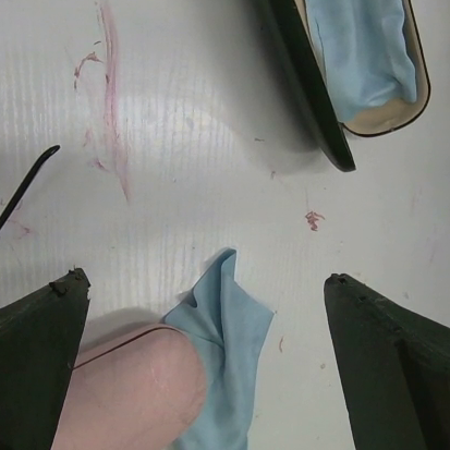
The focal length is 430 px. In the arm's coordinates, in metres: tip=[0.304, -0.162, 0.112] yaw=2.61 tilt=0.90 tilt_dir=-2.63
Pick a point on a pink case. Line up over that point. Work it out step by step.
Pink case: pixel (137, 389)
Going straight down, the gripper lands at: (117, 246)
Gap right in the picture ≈ -0.003 m
Gap up in the picture ≈ -0.068 m
Picture right, in the arm's axes = (cos(yaw), sin(yaw)) = (cos(2.61), sin(2.61)) = (-0.862, 0.507)
Picture up, in the arm's axes = (-sin(yaw), cos(yaw)) = (-0.507, -0.862)
Move = gap right · picture right + gap up · picture up = -0.003 · (-0.862, 0.507) + (-0.068) · (-0.507, -0.862) = (0.037, 0.057) m
Target = tip + move = (0.304, -0.162) + (0.037, 0.057) = (0.341, -0.105) m
Distance to move = √(0.037² + 0.057²) = 0.068 m
Lined up already (within 0.02 m)? 0.068 ≥ 0.02, so no
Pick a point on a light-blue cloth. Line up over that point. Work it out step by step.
Light-blue cloth: pixel (225, 323)
Going straight down, the gripper lands at: (117, 246)
Gap right in the picture ≈ 0.062 m
Gap up in the picture ≈ -0.052 m
Picture right, in the arm's axes = (cos(yaw), sin(yaw)) = (cos(2.61), sin(2.61)) = (-0.862, 0.507)
Picture up, in the arm's axes = (-sin(yaw), cos(yaw)) = (-0.507, -0.862)
Move = gap right · picture right + gap up · picture up = 0.062 · (-0.862, 0.507) + (-0.052) · (-0.507, -0.862) = (-0.027, 0.076) m
Target = tip + move = (0.304, -0.162) + (-0.027, 0.076) = (0.277, -0.086) m
Distance to move = √((-0.027)² + 0.076²) = 0.081 m
Lined up already (within 0.02 m)? 0.081 ≥ 0.02, so no
